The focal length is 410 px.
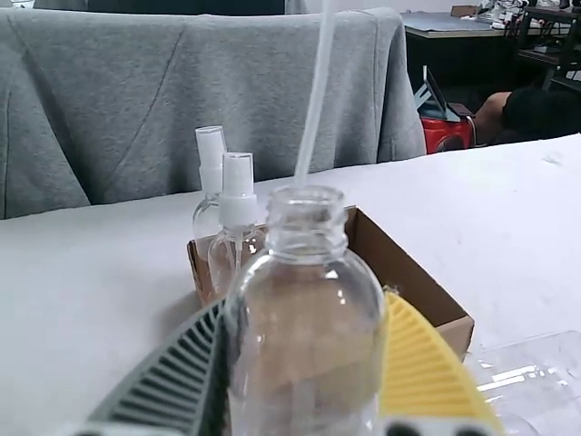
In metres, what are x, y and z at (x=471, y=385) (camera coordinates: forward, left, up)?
(0.084, -0.037, -0.034)

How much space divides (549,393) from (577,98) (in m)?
1.238

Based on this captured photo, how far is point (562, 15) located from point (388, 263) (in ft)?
4.373

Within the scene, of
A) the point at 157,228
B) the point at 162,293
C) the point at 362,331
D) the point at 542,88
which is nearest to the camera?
the point at 362,331

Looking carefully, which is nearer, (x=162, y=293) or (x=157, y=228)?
(x=162, y=293)

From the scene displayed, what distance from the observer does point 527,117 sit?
132.4 cm

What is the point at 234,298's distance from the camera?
0.349ft

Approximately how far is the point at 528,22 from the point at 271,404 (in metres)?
1.716

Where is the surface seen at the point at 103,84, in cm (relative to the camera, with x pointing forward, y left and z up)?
(42.7, 19.5, 14.0)

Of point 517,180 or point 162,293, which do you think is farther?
point 517,180

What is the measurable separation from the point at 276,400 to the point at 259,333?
17 millimetres

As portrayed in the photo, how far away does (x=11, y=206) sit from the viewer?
465 mm

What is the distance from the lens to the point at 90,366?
0.292 m

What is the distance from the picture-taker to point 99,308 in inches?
13.31

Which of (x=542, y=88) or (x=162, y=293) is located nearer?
(x=162, y=293)

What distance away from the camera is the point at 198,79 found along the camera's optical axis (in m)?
0.443

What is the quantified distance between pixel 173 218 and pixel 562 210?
42.7 centimetres

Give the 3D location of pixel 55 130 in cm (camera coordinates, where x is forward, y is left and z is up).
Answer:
(44.9, 25.8, 9.7)

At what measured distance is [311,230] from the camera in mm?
96

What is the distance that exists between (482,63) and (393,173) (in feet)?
4.667

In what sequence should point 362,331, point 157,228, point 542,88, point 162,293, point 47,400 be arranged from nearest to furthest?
point 362,331
point 47,400
point 162,293
point 157,228
point 542,88

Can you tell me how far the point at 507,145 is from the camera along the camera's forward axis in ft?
1.966

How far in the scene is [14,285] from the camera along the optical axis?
360 mm
